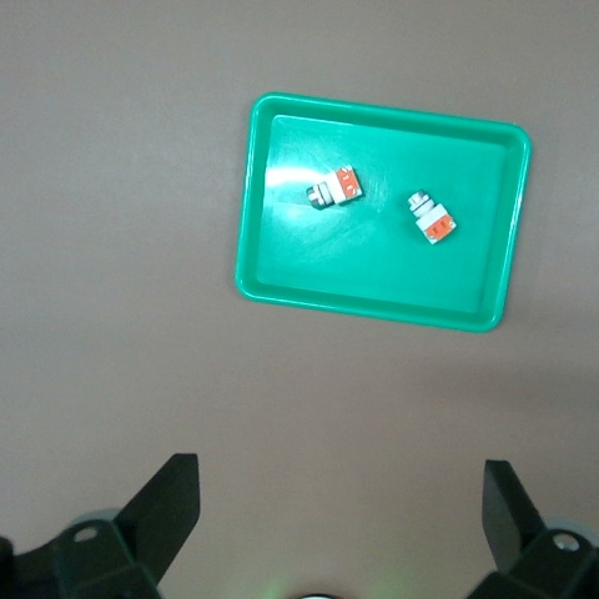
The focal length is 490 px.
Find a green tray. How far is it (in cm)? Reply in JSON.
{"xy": [358, 256], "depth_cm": 62.1}
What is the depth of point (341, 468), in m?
0.67
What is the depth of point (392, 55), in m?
0.58
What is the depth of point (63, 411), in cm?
66.2
